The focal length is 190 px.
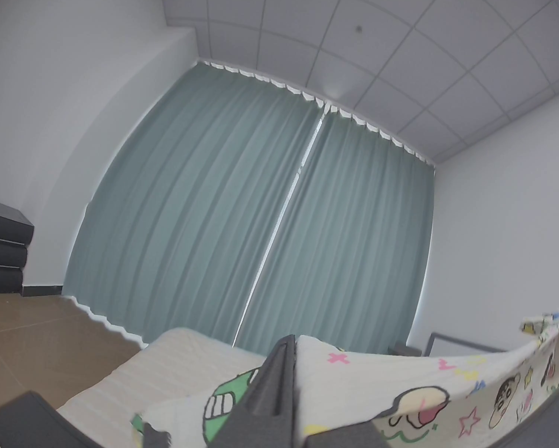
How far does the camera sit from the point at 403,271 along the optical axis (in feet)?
5.406

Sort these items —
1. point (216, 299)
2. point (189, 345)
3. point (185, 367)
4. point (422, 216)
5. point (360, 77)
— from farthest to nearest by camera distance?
point (422, 216) > point (360, 77) > point (216, 299) > point (189, 345) > point (185, 367)

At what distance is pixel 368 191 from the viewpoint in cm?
178.4

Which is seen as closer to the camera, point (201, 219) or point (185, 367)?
point (185, 367)

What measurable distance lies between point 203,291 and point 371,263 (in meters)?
1.454

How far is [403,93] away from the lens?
58.27 inches

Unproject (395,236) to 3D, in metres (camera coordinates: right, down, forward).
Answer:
(1.153, 0.114, 1.716)

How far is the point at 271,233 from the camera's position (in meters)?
1.541

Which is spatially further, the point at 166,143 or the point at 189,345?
the point at 166,143

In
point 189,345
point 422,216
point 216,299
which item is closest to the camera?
point 189,345

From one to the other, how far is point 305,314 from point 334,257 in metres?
0.534

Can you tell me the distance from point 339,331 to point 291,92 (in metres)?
2.497

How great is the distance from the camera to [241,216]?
1542 millimetres

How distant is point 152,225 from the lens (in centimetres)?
143.3

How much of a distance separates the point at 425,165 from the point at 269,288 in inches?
96.02

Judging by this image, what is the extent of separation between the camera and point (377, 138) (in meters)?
2.000

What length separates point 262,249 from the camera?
150.6cm

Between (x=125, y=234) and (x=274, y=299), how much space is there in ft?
4.439

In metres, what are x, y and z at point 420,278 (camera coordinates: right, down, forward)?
(1.465, 0.547, 1.646)

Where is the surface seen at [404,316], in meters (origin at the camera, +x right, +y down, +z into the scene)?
(1.248, 0.915, 1.555)

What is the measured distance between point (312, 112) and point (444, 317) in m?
2.412

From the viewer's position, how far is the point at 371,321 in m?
1.489

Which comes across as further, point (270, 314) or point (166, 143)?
point (166, 143)
